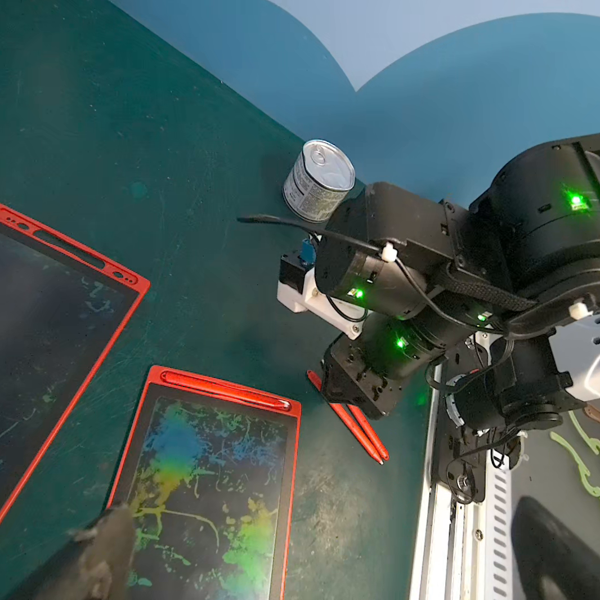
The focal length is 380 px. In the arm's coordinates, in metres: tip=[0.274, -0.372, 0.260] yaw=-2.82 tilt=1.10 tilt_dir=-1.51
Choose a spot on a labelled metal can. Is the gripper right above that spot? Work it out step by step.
Labelled metal can: pixel (321, 179)
Spot straight below the gripper: (176, 532)
Gap right in the picture ≈ 0.086 m
Gap up in the picture ≈ 0.328 m
Picture right, in the arm's axes = (cos(yaw), sin(yaw)) = (cos(-2.82), sin(-2.82)) = (-0.949, -0.316)
Picture up, in the arm's axes = (-sin(yaw), cos(yaw)) = (0.316, -0.949)
Move = gap right * picture right + gap up * picture up = 0.086 * (-0.949, -0.316) + 0.328 * (0.316, -0.949) = (0.022, -0.338) m
Goal = tip + move = (0.274, -0.372) + (0.022, -0.338) = (0.296, -0.710) m
Distance to move = sqrt(0.022^2 + (-0.338)^2) = 0.339 m
Lined up (within 0.02 m)? 0.339 >= 0.02, so no
